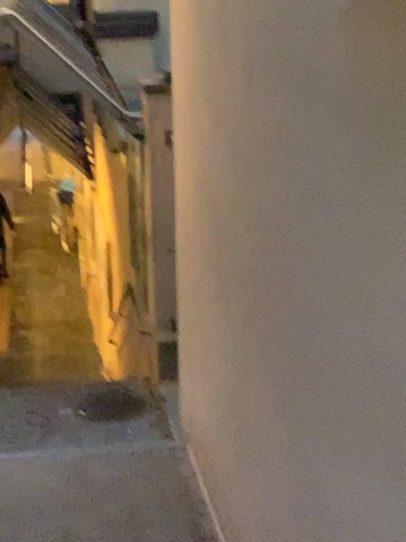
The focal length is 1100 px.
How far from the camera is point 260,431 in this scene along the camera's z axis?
427 cm

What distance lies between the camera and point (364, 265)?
9.25 ft

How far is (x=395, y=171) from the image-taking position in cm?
251

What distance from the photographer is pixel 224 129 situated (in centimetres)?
446

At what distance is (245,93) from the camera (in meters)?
4.06

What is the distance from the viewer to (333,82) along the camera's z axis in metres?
2.95

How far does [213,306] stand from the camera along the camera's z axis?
16.4 ft

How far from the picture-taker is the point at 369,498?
9.66 ft
